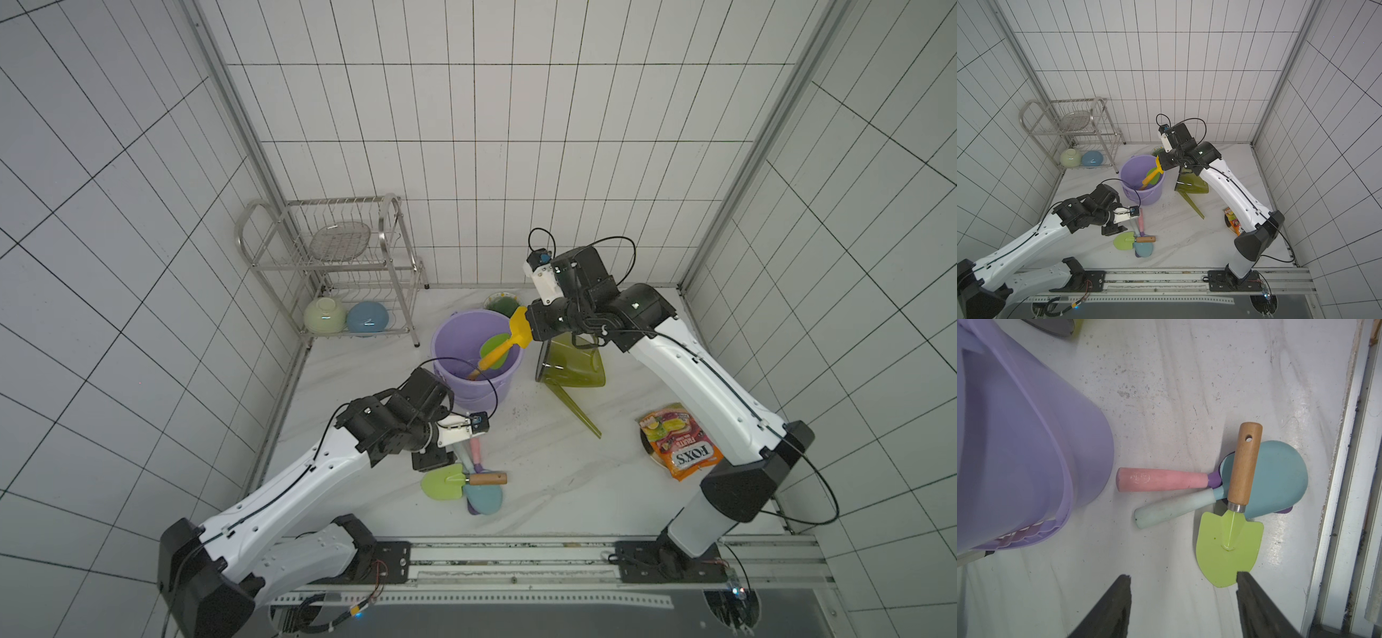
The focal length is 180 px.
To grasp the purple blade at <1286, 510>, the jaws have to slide right.
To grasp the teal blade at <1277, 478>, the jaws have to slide right.
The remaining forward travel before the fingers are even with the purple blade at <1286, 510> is 0.10 meters.
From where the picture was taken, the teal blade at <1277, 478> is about 0.19 meters away.
